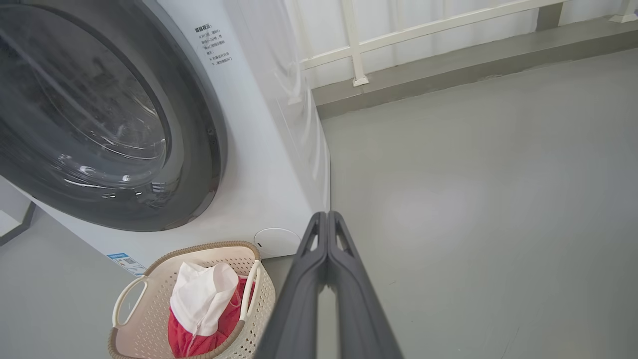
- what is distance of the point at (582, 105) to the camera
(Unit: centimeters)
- Its depth is about 75.0 cm.
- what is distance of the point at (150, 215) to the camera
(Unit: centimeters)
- Its depth is about 48.2 cm.
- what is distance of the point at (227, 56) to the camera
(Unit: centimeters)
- Its depth is about 31.6 cm.
